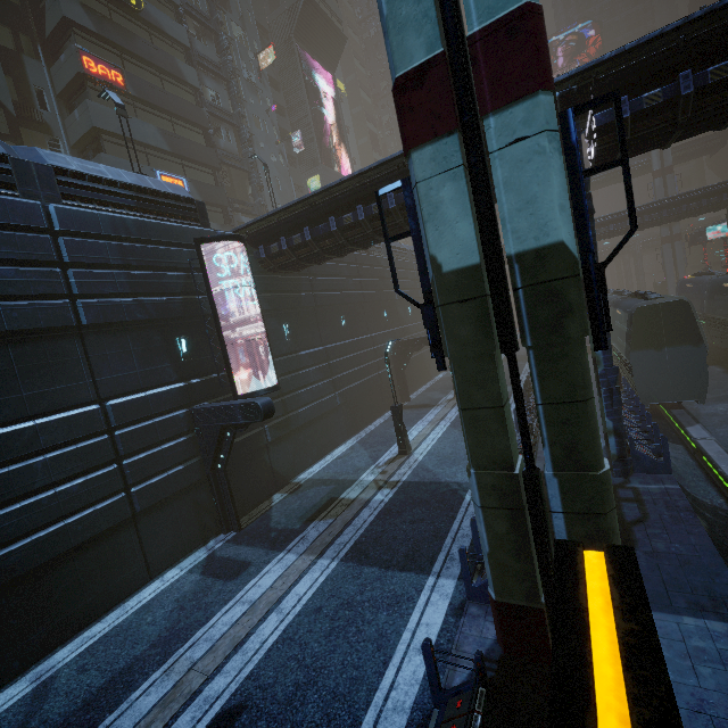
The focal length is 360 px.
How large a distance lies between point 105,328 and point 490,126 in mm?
12067

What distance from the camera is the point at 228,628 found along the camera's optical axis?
29.5 feet

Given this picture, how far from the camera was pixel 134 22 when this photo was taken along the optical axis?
24.5 meters

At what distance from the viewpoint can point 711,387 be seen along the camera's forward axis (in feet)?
69.7

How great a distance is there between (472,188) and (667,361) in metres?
16.9

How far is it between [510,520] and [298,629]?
5779 millimetres

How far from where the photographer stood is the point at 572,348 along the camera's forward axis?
5336 millimetres

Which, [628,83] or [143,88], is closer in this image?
[628,83]

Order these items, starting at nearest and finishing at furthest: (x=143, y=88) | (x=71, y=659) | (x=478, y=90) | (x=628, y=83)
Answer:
(x=478, y=90) → (x=71, y=659) → (x=628, y=83) → (x=143, y=88)

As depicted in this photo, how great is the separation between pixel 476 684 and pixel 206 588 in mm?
8319

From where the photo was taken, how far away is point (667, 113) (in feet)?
32.5

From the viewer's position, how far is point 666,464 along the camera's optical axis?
11500 millimetres

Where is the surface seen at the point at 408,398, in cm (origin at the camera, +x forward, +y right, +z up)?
(2917, 360, -278)

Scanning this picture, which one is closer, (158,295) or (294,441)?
(158,295)

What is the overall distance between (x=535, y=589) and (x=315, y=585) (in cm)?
597

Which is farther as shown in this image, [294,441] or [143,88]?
[143,88]

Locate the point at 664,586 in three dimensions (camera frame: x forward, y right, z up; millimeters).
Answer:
(7535, 6228, -4604)

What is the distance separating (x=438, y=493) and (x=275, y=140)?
41.9 meters

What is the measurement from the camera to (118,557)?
11.0 meters

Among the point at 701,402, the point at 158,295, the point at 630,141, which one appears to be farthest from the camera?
the point at 701,402

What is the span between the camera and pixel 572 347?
5332mm

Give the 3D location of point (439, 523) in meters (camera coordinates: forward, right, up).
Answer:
(11.47, 2.38, -5.04)

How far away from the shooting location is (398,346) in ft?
93.7
